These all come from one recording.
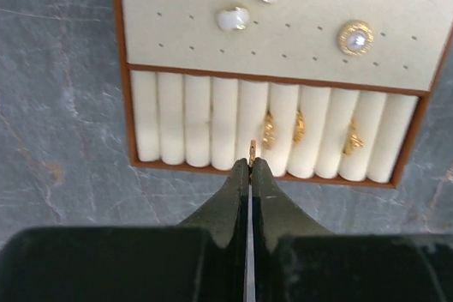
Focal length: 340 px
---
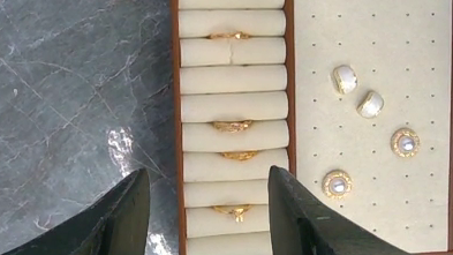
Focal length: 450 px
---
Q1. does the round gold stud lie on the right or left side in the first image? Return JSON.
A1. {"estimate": "right"}

